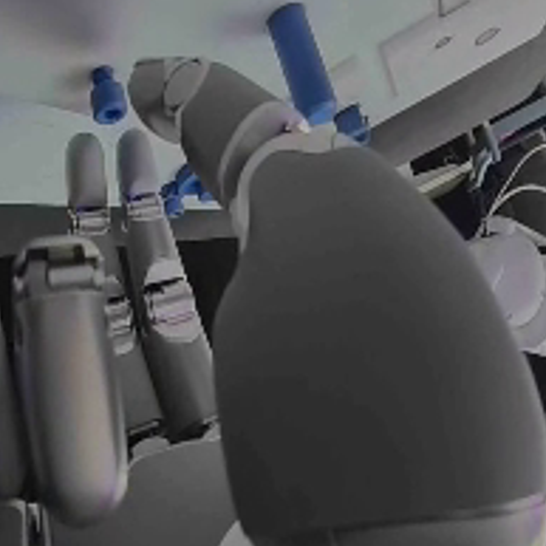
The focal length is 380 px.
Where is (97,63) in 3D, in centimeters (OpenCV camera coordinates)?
(-5.8, -5.5, 11.0)

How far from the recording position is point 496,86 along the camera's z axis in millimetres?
431

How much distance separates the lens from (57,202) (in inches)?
8.99

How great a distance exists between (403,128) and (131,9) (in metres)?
0.41

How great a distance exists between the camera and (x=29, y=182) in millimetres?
185

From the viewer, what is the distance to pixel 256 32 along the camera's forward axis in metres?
0.13

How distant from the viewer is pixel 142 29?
0.10 metres

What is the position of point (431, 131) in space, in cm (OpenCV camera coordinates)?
(24.1, -16.4, 53.0)

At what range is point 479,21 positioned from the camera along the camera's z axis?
20.7cm

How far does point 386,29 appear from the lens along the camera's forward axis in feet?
0.64

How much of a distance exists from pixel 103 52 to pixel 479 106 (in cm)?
56.2

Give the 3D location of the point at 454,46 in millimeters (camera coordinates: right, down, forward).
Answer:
(130, -123, 232)

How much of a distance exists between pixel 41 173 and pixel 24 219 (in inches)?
3.04

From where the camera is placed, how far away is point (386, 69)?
0.789 feet

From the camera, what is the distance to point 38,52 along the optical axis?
0.09m
